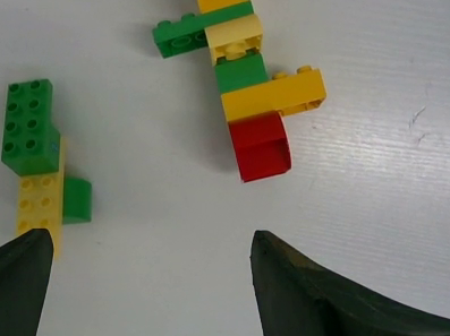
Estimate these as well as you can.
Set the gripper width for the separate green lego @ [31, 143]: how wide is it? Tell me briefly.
The separate green lego @ [31, 143] is approximately 1.4 inches in width.

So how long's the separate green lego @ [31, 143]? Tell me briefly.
Judging from the image, the separate green lego @ [31, 143] is about 2.6 inches long.

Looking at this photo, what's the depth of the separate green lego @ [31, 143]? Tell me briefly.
The distance between the lens and the separate green lego @ [31, 143] is 12.0 inches.

